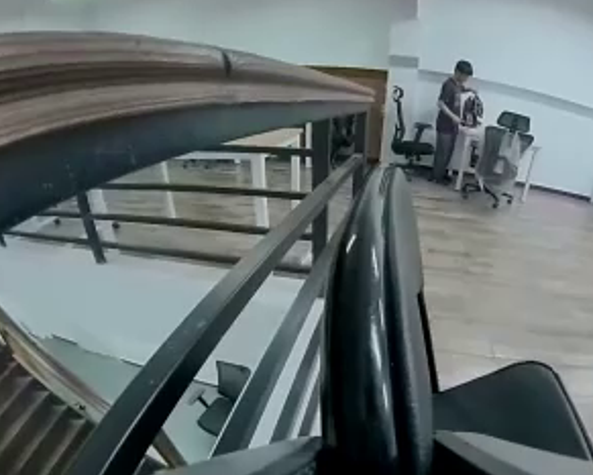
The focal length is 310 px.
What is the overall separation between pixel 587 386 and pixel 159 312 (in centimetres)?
223.9

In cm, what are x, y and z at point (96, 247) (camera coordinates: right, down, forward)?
(-120.7, 2.9, 180.4)

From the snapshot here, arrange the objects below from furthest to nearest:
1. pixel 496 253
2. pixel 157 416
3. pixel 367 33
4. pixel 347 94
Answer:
1. pixel 367 33
2. pixel 496 253
3. pixel 347 94
4. pixel 157 416

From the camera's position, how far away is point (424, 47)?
3.749m

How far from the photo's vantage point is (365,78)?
13.866 ft

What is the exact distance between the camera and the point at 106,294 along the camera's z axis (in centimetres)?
185.6

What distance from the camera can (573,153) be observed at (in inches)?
136.05

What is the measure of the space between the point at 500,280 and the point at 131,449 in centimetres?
208.9

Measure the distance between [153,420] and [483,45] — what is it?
196.54 inches

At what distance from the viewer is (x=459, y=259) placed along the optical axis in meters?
1.957

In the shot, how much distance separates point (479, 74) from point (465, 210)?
2287 mm

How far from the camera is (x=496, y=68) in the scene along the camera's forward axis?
3.492 m

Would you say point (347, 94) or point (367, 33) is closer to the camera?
point (347, 94)

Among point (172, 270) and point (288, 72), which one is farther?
point (172, 270)

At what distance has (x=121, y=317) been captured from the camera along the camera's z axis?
187.5 cm

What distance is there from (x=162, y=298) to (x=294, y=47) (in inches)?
163.73

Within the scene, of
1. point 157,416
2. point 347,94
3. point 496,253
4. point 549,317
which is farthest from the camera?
point 496,253

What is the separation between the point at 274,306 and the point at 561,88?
4864 millimetres

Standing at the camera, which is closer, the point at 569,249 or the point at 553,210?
the point at 569,249

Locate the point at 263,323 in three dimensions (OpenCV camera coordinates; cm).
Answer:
(-16.7, 40.6, 146.7)

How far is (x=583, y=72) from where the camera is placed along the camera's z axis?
2.955 metres

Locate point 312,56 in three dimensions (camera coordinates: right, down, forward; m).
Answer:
(0.133, -2.667, 4.343)

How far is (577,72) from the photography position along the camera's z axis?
2.999 metres
